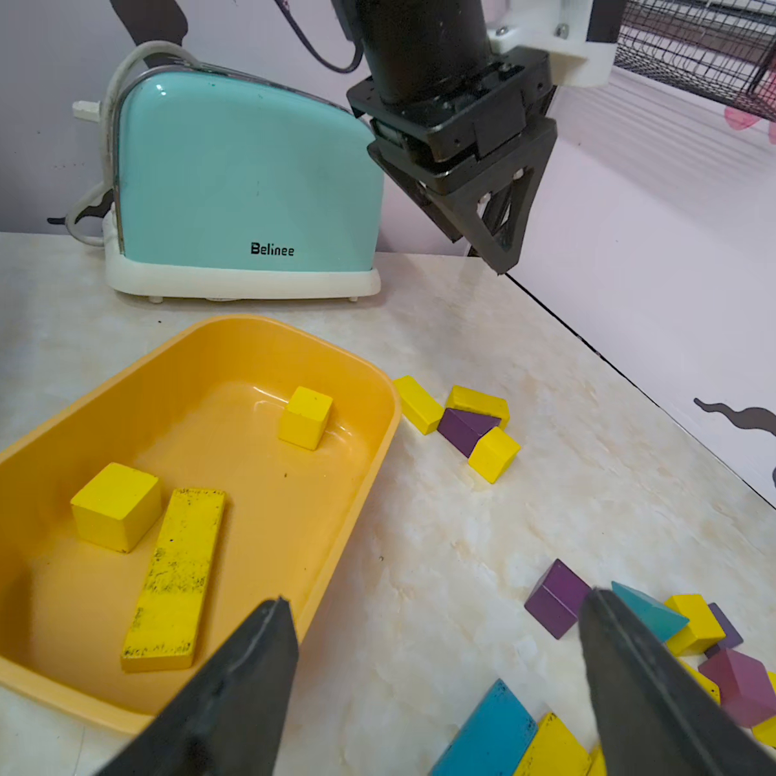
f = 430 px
Taking the cube at x=306, y=416 as the fixed target, in which direction, right or left, must the long bar travel within the frame? Return JSON. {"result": "right"}
Does 8 inches of forward motion undershoot the long bar, in terms of where the gripper's fingertips end up? Return JSON. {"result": false}
Looking across the image horizontally, which side of the mint toaster are the gripper fingers on? Return JSON. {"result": "right"}
